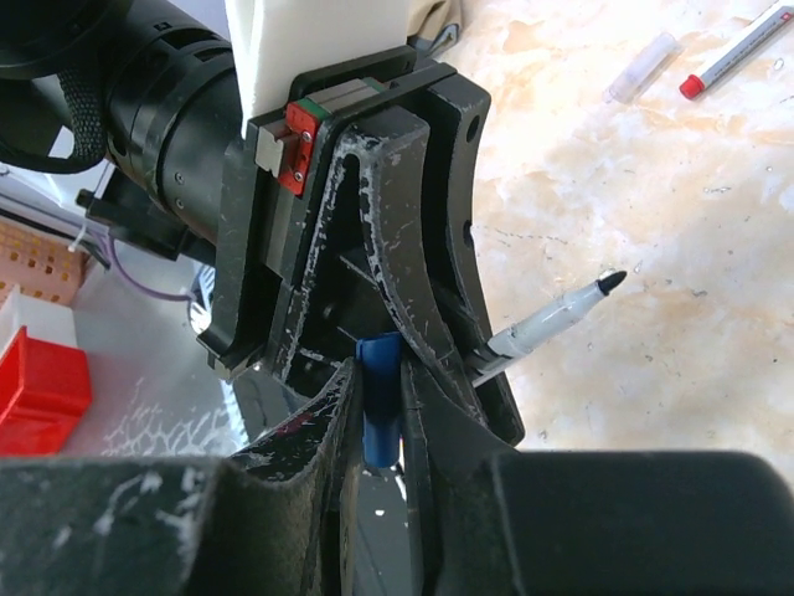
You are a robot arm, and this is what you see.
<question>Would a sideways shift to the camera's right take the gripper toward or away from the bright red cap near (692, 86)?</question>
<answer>Toward.</answer>
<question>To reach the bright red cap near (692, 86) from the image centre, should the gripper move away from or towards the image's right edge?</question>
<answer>Towards.</answer>
